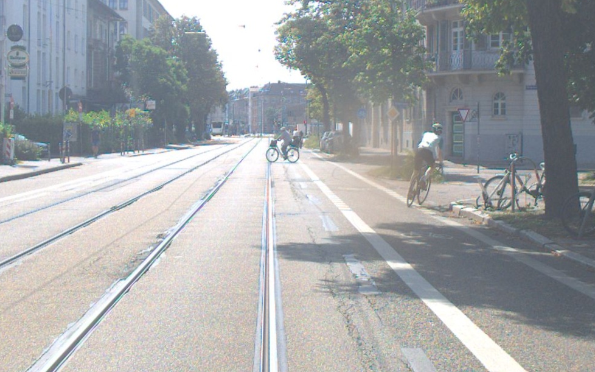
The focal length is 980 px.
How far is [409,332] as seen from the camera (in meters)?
7.48

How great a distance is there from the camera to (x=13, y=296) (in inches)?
346

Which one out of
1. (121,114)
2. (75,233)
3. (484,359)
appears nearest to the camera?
(484,359)

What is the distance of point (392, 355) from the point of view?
6.66 m

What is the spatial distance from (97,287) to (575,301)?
14.9 feet

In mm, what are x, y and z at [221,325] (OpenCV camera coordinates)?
(-593, 1036, 7748)

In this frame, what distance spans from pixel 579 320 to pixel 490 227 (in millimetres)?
8487

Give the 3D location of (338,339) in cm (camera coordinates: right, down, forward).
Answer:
(30, 107, 727)

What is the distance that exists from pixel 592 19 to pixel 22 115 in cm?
4063

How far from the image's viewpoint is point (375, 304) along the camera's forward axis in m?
8.75

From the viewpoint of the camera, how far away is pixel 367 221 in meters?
17.3

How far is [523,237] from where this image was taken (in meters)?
15.1

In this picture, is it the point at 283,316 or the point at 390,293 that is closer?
the point at 283,316

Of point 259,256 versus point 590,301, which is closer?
point 590,301

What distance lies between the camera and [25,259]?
1159cm

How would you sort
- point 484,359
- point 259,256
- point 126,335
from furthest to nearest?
1. point 259,256
2. point 126,335
3. point 484,359

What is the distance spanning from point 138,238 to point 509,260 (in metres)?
5.16

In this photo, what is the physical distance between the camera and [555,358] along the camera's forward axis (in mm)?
6728

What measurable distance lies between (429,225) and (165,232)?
4496mm

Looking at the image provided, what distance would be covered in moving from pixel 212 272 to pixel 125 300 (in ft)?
6.22

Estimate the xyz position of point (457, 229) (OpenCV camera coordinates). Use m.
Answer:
(2.61, 0.68, 16.21)

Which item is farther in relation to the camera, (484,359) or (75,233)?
(75,233)

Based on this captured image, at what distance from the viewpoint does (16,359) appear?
256 inches
